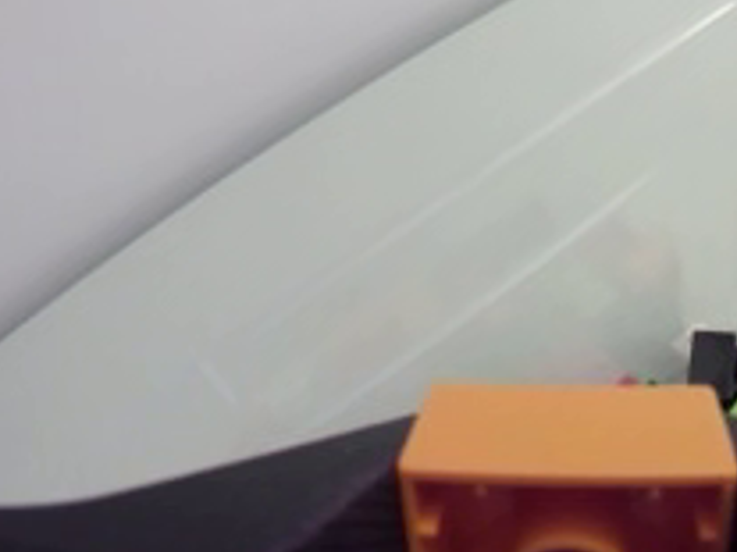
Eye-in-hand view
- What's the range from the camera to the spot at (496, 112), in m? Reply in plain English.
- Measured from the camera, the spot at (496, 112) is 0.465m away.
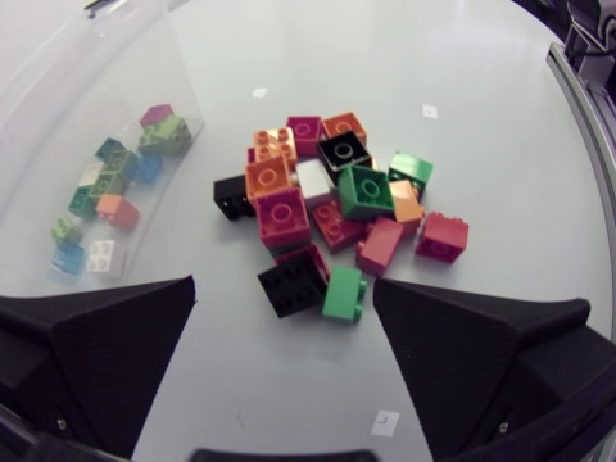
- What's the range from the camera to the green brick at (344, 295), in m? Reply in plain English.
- Measured from the camera, the green brick at (344, 295) is 0.173m away.
